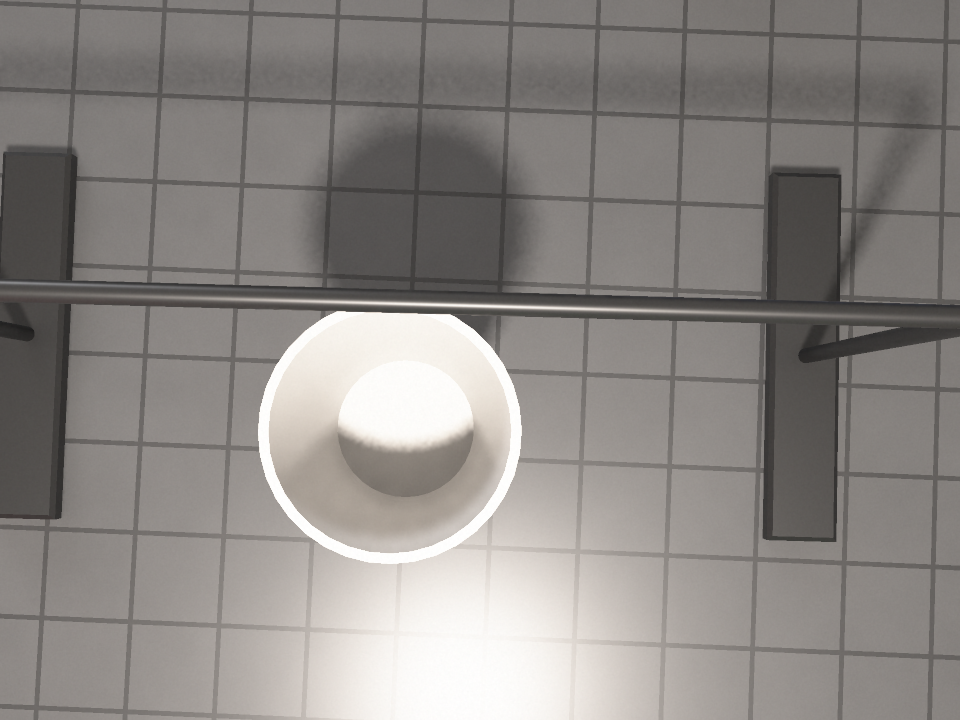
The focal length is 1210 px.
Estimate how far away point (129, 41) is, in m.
0.544
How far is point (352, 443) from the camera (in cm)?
42.3
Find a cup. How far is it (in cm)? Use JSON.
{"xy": [389, 434], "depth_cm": 42.3}
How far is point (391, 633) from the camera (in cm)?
53.0
